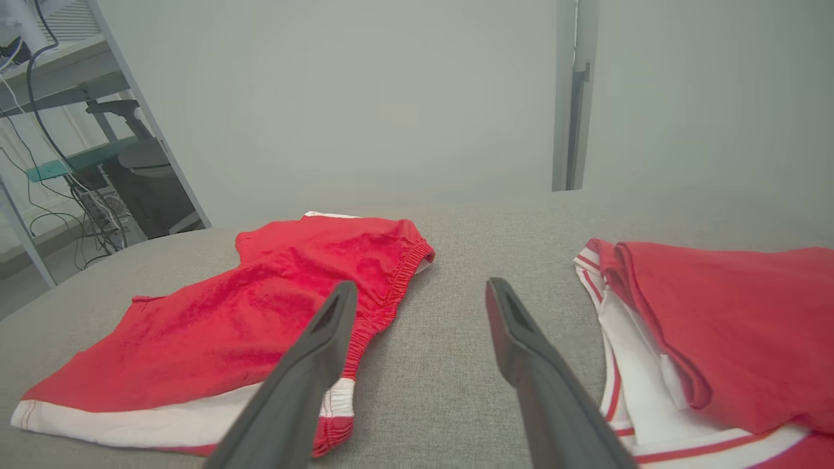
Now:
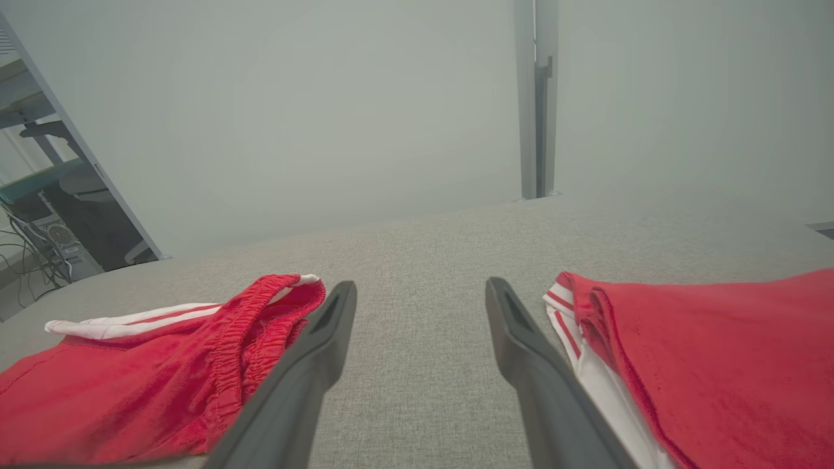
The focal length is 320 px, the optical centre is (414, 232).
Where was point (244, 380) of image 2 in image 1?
hidden
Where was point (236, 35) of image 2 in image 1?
[299, 30]
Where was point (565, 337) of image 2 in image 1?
[591, 288]
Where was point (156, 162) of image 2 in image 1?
[216, 141]
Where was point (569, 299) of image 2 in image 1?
[596, 260]
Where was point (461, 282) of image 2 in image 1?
[501, 248]
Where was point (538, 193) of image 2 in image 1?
[565, 190]
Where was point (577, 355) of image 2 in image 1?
[600, 301]
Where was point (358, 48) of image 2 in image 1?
[408, 47]
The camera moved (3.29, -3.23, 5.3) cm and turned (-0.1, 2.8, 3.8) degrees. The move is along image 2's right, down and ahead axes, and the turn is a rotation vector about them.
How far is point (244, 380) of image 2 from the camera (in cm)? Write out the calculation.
Same point in image 1: hidden, so can't triangulate
Estimated depth ≈ 19.0 cm
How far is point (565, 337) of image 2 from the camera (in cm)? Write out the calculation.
Same point in image 1: (591, 288)
Lens distortion: small
Without the rotation = (591, 288) rotated by (0.1, -2.8, -3.8) degrees = (574, 275)
Parallax in y = 275 - 337 = -62 px
Pixels from centre = 275 - 232 = 43 px
Depth = (focal length × move down - pixels from centre × move ahead) / parallax = (320 × (-3.23) - 43 × 5.3) / (-62) = (-1033.6 - 227.9) / (-62) = -1261.5 / (-62) = 20.3 cm
